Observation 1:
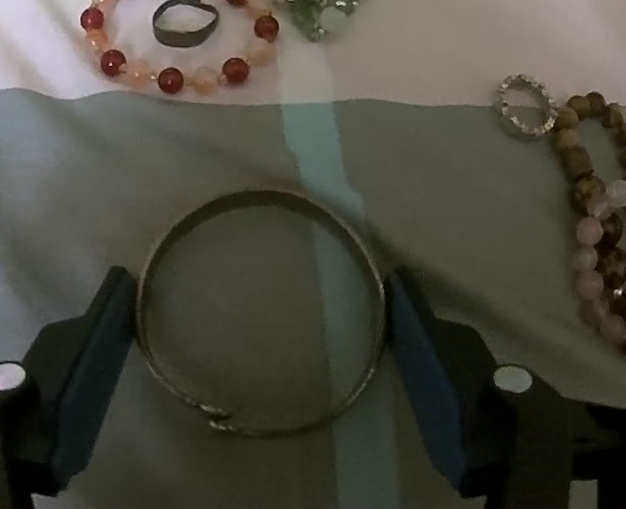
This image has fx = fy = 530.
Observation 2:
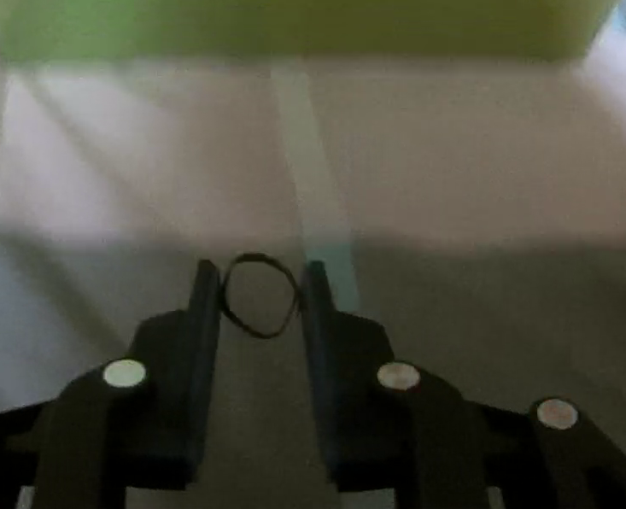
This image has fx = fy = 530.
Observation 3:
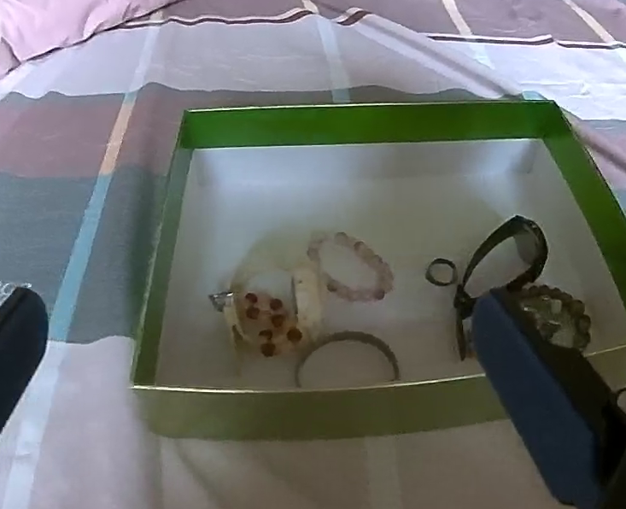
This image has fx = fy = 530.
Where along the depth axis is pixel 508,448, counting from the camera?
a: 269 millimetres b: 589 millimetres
a

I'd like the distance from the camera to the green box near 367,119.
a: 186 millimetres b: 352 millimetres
b

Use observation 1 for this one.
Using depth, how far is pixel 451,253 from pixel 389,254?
17 millimetres

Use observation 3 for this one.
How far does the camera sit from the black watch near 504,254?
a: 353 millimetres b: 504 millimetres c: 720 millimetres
a

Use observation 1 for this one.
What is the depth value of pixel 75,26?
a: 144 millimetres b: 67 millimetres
a

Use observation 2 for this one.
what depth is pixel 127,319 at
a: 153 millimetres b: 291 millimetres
a

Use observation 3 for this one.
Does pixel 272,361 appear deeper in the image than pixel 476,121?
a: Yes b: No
b

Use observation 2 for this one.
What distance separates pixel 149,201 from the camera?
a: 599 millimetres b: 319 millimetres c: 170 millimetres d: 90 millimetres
c

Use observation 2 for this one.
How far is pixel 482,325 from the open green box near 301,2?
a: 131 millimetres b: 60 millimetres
a

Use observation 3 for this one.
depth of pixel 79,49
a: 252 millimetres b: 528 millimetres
b

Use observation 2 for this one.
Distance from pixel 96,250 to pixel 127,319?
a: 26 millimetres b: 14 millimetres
a

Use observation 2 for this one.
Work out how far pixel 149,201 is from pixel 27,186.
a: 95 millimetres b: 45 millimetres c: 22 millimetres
b

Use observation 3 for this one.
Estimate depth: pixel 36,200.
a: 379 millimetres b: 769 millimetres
a

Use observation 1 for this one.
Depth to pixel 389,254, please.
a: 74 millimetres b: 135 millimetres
b

